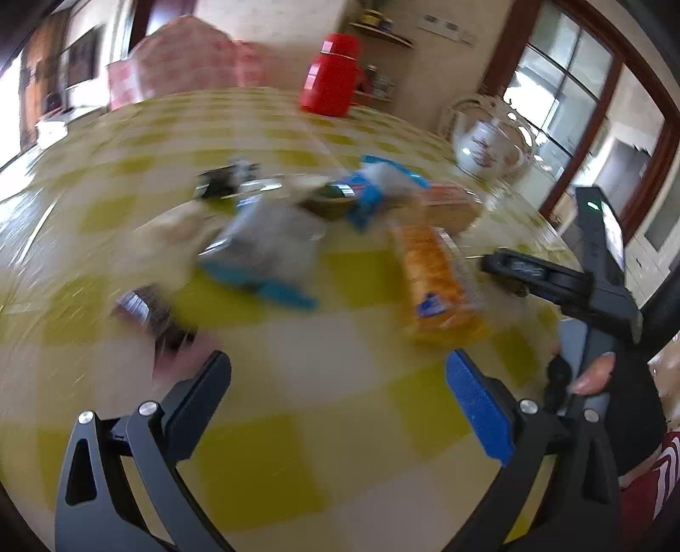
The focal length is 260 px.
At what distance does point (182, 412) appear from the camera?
0.07 m

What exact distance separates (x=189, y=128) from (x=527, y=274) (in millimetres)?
510

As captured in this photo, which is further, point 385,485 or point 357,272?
point 357,272

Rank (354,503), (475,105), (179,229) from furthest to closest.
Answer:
(475,105), (179,229), (354,503)

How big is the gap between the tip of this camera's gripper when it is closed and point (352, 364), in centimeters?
2.6

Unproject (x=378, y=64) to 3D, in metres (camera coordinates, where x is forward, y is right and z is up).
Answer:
(1.014, 0.206, 1.121)

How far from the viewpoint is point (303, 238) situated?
0.17 m

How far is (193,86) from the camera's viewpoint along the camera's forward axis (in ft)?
2.46

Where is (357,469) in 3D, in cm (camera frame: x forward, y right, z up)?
(10.7, 0.9, -9.6)

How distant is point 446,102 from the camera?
1102 mm

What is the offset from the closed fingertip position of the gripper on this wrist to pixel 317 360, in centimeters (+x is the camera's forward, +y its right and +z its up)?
(1.5, -1.2, -1.2)

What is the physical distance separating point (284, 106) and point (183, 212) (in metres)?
0.56

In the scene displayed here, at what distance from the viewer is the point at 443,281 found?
16.4 cm

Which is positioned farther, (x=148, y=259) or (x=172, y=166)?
(x=172, y=166)

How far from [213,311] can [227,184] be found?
130 mm

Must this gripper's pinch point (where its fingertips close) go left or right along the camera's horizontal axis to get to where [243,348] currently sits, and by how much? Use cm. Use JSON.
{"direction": "left", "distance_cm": 5.3}

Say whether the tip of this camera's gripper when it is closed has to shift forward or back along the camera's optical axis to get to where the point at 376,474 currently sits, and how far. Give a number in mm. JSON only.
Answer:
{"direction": "back", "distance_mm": 24}

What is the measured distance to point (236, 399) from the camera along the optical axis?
116mm

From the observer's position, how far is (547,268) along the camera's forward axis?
154 mm

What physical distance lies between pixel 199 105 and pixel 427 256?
2.071ft

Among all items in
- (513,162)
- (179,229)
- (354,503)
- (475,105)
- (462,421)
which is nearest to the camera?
(354,503)

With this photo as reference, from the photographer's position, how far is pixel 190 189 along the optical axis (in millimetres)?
223

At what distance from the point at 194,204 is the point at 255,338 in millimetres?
115

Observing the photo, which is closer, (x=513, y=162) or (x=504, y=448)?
(x=504, y=448)

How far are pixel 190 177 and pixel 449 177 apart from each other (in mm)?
464

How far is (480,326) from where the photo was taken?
154mm

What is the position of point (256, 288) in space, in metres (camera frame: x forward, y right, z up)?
(0.156, -0.051, -0.006)
